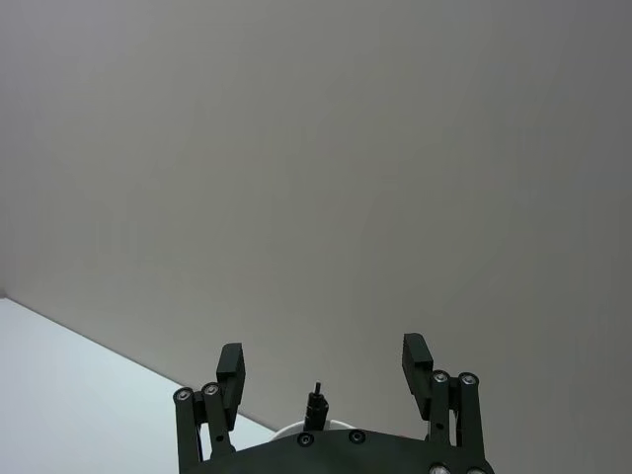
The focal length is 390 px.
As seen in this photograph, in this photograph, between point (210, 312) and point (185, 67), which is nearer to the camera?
point (185, 67)

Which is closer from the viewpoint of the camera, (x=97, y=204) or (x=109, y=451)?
(x=109, y=451)

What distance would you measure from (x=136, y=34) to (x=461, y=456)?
0.397 m

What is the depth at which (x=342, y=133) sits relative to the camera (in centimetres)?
27.1

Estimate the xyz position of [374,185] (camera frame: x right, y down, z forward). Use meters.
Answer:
(0.042, -0.036, 0.270)

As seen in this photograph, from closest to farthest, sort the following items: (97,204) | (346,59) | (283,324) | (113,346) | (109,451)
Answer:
1. (346,59)
2. (283,324)
3. (109,451)
4. (97,204)
5. (113,346)

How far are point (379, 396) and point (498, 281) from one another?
0.484 feet

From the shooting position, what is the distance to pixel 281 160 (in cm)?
30.5

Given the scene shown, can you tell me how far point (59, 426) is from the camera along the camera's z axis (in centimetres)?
44.7

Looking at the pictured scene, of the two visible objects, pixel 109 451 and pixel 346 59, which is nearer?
pixel 346 59

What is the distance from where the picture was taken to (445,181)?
0.798 feet

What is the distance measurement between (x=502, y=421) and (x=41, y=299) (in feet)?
2.345

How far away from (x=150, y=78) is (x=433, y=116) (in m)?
0.263

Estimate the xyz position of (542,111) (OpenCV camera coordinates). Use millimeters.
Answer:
(122, -67, 205)

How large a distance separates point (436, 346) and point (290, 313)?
0.131 m

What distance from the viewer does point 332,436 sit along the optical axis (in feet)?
0.332

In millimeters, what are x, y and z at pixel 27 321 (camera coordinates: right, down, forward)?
(-479, 141, 644)

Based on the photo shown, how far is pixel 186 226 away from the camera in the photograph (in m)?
0.394

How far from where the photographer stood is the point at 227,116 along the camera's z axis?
0.321 metres

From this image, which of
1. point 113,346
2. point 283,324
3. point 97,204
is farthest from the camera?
point 113,346

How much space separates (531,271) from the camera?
0.232 metres

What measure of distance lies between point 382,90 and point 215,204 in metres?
0.188

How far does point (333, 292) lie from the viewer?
12.56 inches
